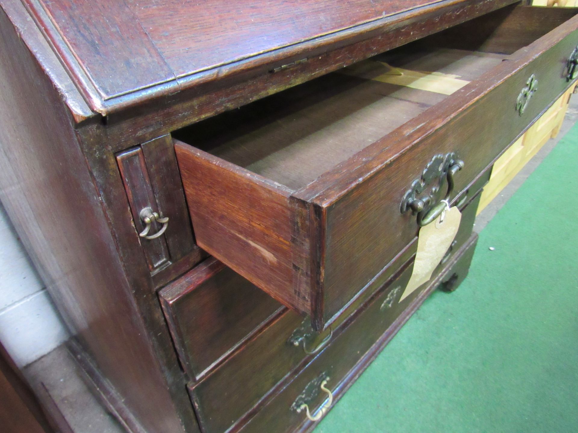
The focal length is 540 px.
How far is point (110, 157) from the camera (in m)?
0.41
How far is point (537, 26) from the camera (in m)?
0.81
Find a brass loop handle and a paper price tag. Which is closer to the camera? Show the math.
Brass loop handle: at (443, 202), depth ≈ 51.3 cm
Paper price tag: at (432, 249), depth ≈ 57.6 cm
Compare the depths: 51.3 < 57.6
Answer: brass loop handle
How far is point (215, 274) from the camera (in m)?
0.51
